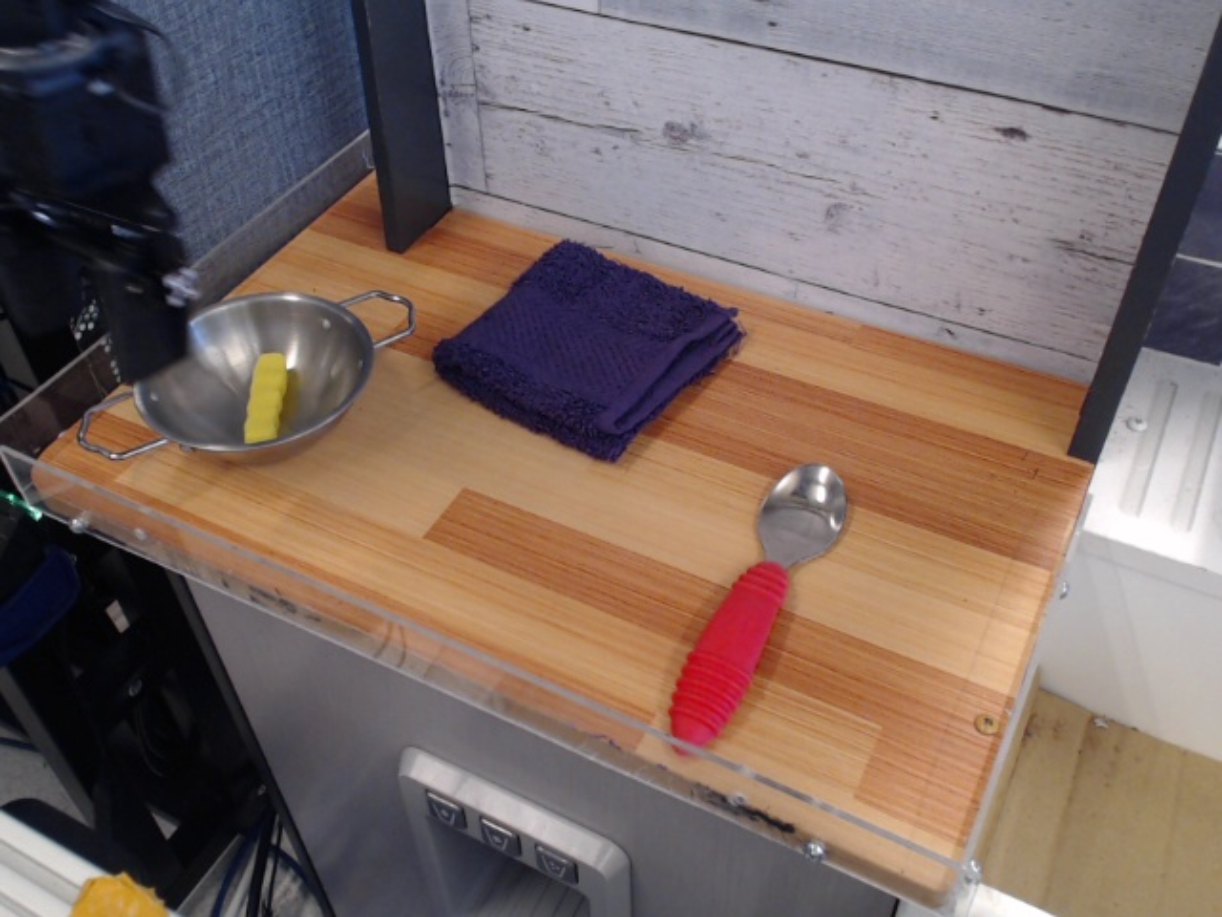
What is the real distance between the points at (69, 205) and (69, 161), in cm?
1.4
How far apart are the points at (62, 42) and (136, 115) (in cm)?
3.7
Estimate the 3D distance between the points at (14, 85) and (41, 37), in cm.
1.7
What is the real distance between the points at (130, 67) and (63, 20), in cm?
2.5
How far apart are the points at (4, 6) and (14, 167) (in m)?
0.053
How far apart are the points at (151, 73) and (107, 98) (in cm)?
1.8
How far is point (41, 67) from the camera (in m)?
0.340
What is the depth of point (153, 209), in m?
0.361
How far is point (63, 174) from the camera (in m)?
0.364
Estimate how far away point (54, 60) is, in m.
0.341
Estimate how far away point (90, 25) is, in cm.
36.2
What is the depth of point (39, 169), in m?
0.361
